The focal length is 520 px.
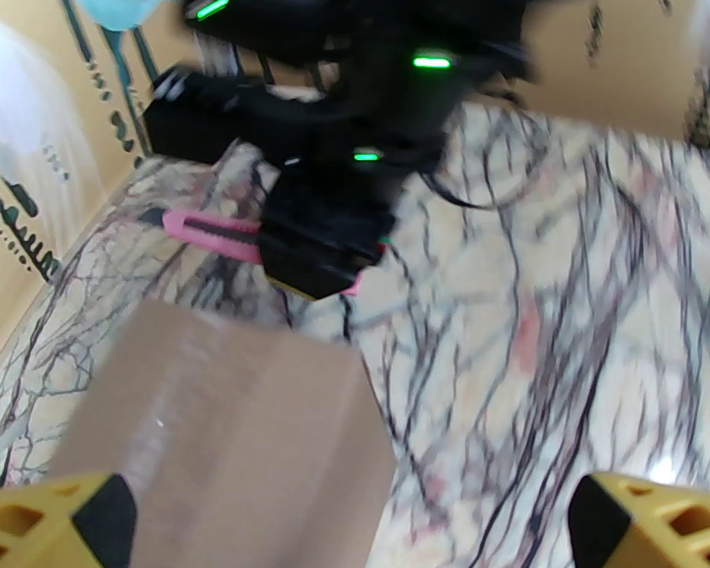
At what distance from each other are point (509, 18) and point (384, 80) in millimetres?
58

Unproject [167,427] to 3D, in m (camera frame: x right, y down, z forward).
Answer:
(-0.082, 0.064, 0.207)

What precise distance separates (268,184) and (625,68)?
1.486 ft

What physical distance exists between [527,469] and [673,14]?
0.506m

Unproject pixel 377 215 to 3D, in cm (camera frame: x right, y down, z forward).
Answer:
(1.1, -3.4, 25.4)

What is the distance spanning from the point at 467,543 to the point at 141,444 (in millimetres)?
227

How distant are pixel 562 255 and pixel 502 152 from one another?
0.152m

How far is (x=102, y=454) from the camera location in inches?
7.97

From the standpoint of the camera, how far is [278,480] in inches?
7.46

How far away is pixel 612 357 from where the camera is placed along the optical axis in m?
0.372

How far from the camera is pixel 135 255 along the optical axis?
0.513m

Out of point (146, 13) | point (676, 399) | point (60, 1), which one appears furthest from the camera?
point (146, 13)

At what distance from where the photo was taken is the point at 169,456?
19.8cm

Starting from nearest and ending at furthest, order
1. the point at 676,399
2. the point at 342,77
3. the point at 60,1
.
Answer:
the point at 342,77 → the point at 676,399 → the point at 60,1

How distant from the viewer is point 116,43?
1.757 feet

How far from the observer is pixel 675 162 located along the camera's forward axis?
19.26 inches

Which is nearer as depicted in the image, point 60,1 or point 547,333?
point 547,333

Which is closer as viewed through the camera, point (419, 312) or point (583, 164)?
point (419, 312)

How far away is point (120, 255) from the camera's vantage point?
51.4 cm

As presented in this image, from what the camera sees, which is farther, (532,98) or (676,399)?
(532,98)

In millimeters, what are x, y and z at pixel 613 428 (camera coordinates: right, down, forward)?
(196, 112, 338)

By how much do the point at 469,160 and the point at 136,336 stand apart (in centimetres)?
40.1

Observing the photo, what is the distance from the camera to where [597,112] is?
0.575 m
